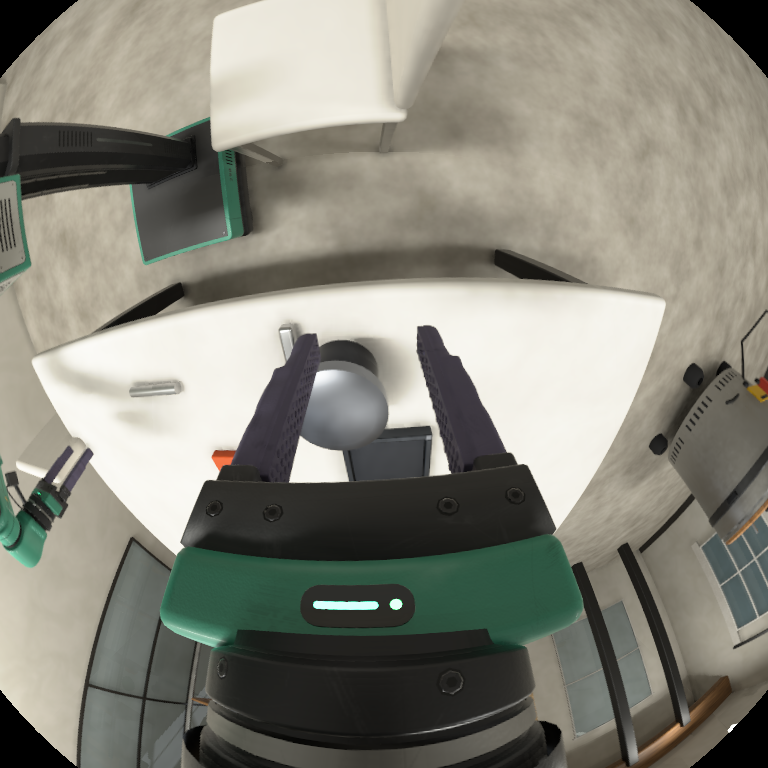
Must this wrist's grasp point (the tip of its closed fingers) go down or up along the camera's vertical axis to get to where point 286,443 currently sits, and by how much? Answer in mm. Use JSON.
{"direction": "down", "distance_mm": 44}

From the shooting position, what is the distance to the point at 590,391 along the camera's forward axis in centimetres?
49.9

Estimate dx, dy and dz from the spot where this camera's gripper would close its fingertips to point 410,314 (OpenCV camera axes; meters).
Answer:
(0.046, -0.073, 0.239)

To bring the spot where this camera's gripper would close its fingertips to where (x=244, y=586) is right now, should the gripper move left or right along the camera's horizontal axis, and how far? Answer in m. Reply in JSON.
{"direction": "left", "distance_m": 0.016}

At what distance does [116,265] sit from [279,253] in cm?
88.8

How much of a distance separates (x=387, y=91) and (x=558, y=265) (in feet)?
3.322

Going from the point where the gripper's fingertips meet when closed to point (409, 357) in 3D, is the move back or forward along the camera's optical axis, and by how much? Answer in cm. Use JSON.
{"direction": "forward", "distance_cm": 27.6}

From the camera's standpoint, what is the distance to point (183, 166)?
56.9 centimetres

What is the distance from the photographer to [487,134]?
77.6 centimetres

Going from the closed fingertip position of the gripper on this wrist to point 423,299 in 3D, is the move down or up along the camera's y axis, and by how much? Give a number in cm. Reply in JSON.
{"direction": "up", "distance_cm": 9.2}

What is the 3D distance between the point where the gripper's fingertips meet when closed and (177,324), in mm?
396

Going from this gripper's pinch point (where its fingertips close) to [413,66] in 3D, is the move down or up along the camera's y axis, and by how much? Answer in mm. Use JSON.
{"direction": "up", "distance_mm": 414}

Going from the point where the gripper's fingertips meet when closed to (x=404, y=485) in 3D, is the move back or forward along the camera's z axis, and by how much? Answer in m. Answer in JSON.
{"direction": "back", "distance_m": 0.105}

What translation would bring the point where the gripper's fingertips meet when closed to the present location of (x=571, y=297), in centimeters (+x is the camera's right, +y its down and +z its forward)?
(30.8, -11.4, 22.6)

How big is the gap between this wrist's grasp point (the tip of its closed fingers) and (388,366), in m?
0.284

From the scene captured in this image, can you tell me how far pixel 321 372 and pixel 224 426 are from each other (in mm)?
305

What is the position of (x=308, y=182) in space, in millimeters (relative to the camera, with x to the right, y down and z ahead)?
(-272, -727, 873)

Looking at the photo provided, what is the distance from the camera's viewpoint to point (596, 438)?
581 millimetres

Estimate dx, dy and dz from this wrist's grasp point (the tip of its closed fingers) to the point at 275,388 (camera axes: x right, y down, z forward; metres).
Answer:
(-0.035, 0.026, -0.052)

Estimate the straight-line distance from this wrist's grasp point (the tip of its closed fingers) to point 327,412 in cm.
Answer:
20.7
